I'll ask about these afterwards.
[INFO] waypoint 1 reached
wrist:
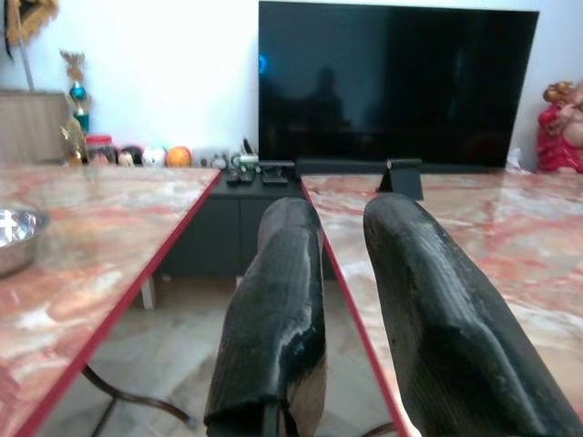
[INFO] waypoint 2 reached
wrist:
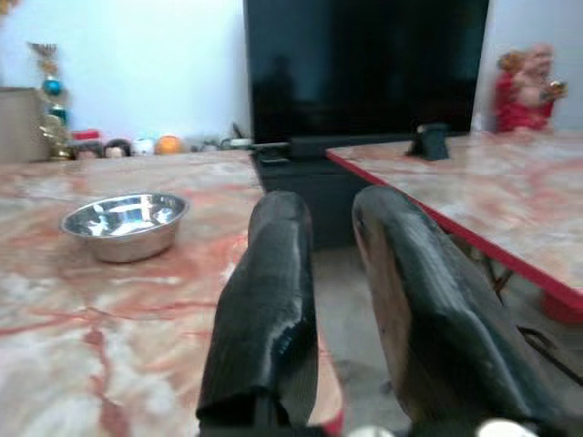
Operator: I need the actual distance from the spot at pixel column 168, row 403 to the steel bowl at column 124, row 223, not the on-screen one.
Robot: About 287 millimetres, straight-line.
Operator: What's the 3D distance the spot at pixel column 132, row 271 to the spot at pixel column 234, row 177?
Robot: Around 387 millimetres.
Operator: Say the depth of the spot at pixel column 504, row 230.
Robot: Depth: 453 millimetres.
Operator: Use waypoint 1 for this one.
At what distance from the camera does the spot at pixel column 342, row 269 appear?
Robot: Around 426 millimetres.
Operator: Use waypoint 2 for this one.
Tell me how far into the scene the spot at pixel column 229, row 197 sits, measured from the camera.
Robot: 620 millimetres or so.
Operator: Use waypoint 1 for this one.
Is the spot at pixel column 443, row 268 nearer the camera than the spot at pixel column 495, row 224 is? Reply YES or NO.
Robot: YES
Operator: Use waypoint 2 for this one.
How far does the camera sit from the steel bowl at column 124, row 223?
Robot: Looks like 461 millimetres.
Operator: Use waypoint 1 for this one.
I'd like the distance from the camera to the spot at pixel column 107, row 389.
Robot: Around 971 millimetres.
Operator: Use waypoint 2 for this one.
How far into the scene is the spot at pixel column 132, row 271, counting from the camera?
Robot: Maybe 386 millimetres.
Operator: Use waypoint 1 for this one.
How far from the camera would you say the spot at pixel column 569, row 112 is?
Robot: The camera is 1404 millimetres from the spot at pixel column 569, row 112.
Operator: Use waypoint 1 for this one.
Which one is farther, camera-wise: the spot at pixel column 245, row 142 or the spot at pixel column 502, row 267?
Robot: My answer is the spot at pixel column 245, row 142.
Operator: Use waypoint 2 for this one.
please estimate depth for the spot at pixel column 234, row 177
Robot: About 744 millimetres.
